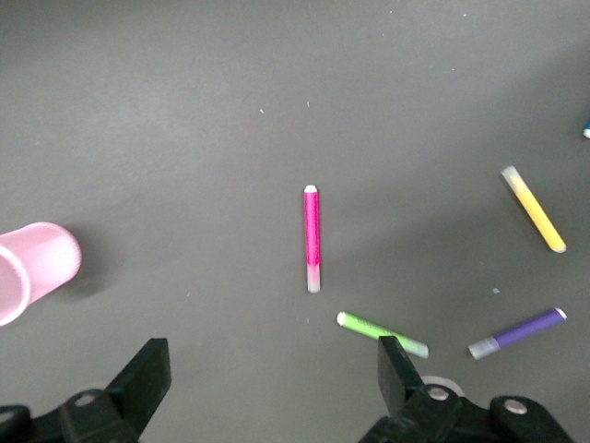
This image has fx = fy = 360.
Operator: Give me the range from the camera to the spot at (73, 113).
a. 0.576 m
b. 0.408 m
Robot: b
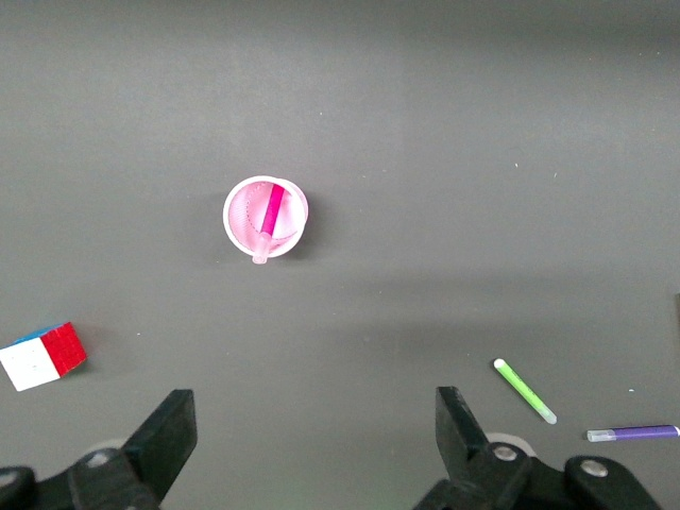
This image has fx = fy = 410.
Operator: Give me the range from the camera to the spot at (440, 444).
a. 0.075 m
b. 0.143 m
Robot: b
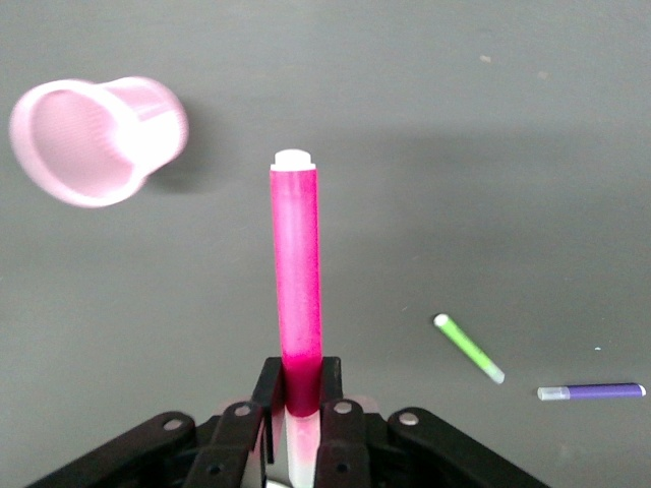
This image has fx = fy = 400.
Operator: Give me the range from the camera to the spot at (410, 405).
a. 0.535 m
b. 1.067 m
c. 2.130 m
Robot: a
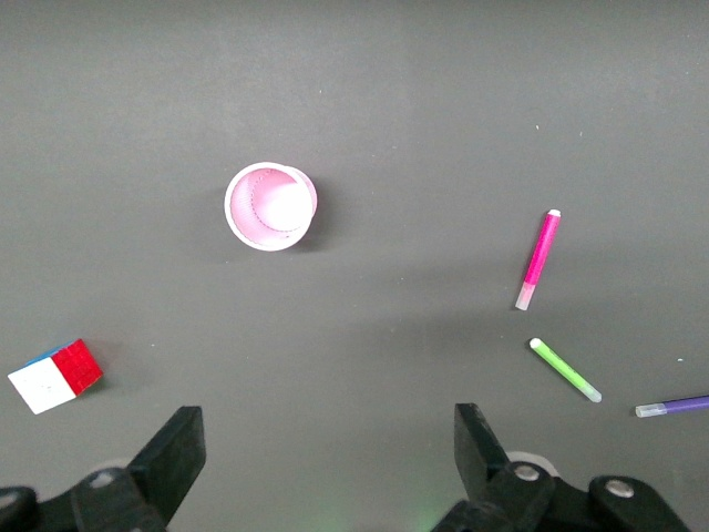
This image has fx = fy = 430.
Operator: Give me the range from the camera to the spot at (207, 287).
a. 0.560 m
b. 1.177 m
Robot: a
